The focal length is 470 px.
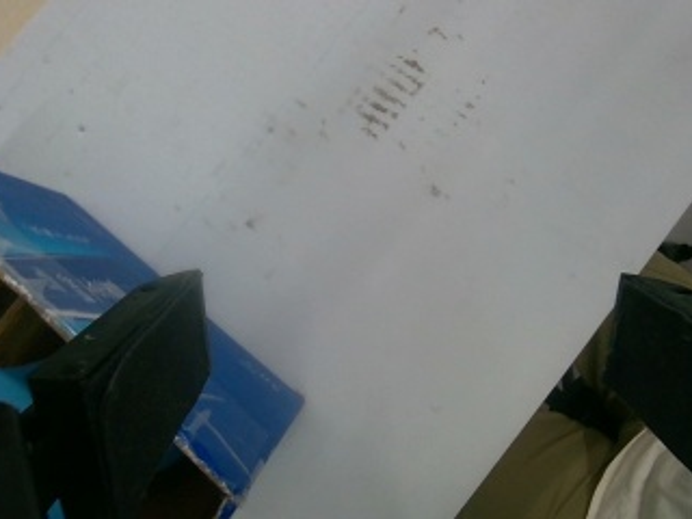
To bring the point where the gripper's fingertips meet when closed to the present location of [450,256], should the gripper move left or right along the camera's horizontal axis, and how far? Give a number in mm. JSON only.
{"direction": "right", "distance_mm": 68}

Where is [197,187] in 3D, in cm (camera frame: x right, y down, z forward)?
(-11.5, -5.6, 36.8)

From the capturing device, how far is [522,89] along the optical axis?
36.8cm

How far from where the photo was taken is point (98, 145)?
1.223ft

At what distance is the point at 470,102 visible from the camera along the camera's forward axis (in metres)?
0.368

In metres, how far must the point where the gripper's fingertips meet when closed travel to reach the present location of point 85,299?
0.176

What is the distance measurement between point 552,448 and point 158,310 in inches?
20.18

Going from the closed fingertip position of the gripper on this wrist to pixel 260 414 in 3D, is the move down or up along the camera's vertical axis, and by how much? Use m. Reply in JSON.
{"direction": "down", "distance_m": 0.082}

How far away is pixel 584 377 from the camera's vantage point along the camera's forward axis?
0.548m

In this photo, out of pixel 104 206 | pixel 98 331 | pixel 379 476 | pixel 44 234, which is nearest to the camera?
pixel 98 331

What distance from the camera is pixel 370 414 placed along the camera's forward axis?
0.349 meters

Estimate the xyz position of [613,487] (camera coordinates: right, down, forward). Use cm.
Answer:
(26.1, 22.3, 44.7)

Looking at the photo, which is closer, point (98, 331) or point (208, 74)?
point (98, 331)

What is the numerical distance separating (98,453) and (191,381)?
0.028m

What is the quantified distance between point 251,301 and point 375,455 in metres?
0.147

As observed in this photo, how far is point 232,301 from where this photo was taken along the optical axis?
359 mm

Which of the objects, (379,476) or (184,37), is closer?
(379,476)

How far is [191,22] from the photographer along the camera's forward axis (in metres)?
0.380

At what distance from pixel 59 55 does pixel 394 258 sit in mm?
314

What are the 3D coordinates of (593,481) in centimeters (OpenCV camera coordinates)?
(25.1, 22.5, 46.5)

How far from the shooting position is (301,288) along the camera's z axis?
35.8cm

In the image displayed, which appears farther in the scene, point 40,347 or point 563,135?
point 563,135

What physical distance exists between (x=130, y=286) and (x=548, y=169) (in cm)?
31.1

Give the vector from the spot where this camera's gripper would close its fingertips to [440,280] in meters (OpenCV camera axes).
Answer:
(0.059, 0.008, 0.243)

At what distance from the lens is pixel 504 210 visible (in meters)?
0.360

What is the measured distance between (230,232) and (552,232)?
24.9 cm

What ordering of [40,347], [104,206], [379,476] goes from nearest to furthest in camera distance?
[40,347] < [379,476] < [104,206]
